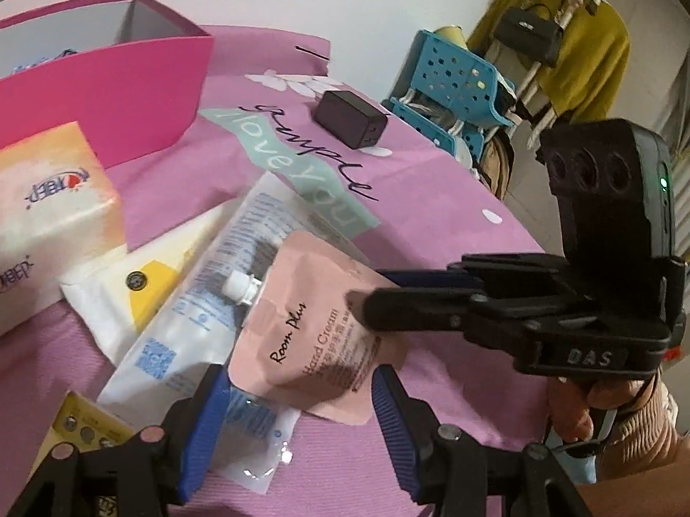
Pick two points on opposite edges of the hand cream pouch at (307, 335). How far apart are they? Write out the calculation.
Physical span ≈ 7.1 cm
Endpoints: (269, 399), (354, 259)
Span in pixels = √((354 - 269)² + (399 - 259)²) = 164 px
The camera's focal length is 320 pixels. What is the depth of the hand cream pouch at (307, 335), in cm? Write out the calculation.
Depth = focal length · physical span / span in pixels = 320 · 7.1 / 164 = 13.9 cm
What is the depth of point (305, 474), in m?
0.126
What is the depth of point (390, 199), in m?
0.265
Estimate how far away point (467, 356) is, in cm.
19.4
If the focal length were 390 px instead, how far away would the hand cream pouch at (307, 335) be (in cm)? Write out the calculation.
Depth = focal length · physical span / span in pixels = 390 · 7.1 / 164 = 16.9 cm
